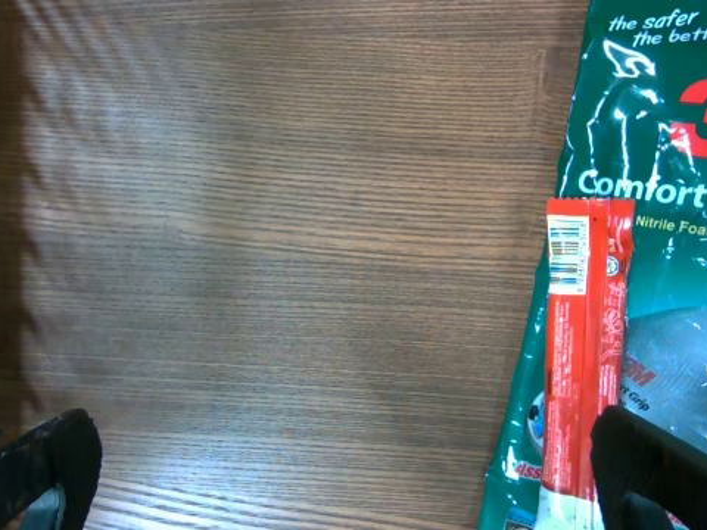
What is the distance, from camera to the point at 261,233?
0.732 ft

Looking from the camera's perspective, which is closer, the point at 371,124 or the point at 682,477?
the point at 682,477

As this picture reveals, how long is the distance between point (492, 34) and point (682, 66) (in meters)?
0.075

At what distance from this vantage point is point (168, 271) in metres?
0.228

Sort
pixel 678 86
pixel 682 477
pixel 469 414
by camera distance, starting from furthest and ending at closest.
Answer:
pixel 469 414
pixel 678 86
pixel 682 477

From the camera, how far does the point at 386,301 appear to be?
220 millimetres

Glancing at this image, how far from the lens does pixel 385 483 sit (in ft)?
0.739

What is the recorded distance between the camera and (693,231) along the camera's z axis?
18.5cm

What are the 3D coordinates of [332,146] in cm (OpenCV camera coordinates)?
(-1.0, -5.4, 21.8)

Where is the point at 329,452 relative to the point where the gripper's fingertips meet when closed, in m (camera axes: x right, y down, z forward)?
(-0.010, 0.055, 0.131)

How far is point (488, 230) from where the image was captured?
215 mm

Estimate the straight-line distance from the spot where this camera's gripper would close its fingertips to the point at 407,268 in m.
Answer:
0.130

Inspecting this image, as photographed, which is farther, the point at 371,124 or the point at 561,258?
the point at 371,124

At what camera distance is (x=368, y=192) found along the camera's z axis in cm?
21.8

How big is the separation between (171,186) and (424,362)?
0.145 meters

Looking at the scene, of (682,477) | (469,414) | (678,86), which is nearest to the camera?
(682,477)

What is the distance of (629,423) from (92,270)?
9.08 inches

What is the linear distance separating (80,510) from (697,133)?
8.91 inches

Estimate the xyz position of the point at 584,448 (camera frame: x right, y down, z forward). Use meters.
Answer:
(0.094, 0.075, 0.195)

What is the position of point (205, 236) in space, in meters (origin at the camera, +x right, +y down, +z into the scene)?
(-0.070, -0.014, 0.225)

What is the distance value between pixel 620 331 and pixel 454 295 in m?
0.068

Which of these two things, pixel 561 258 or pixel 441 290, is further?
pixel 441 290

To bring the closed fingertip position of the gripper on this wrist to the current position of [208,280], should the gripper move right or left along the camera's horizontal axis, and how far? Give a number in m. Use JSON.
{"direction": "left", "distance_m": 0.067}

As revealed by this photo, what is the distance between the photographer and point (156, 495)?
23.5 cm

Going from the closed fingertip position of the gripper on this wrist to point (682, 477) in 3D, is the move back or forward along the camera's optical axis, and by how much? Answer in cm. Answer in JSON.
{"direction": "back", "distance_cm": 2.5}

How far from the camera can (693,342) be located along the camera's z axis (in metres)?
0.186

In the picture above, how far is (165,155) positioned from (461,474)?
20.4 centimetres
